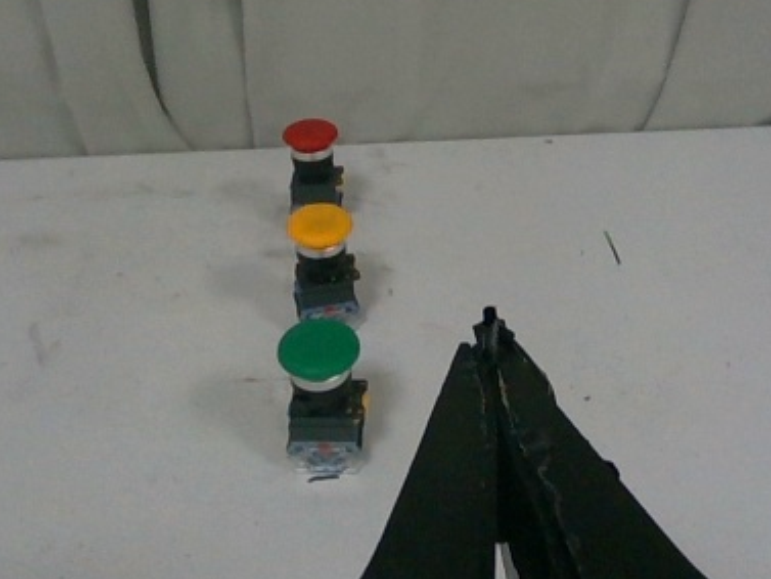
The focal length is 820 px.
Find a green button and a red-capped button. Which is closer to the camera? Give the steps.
Green button: at (324, 348), depth ≈ 37.1 cm
Red-capped button: at (309, 136), depth ≈ 55.5 cm
Comparison: 37.1 < 55.5
Closer: green button
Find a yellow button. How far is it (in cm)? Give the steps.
Pixel: (318, 226)
Endpoints: (287, 226), (350, 226)
Size in pixels = 350 - 287 = 63 px
Physical size ≈ 3.6 cm
Depth = focal length · physical size / size in pixels = 820 · 3.6 / 63 = 46.9 cm
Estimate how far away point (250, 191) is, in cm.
63.6
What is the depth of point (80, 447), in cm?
42.5
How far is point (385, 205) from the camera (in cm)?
61.4
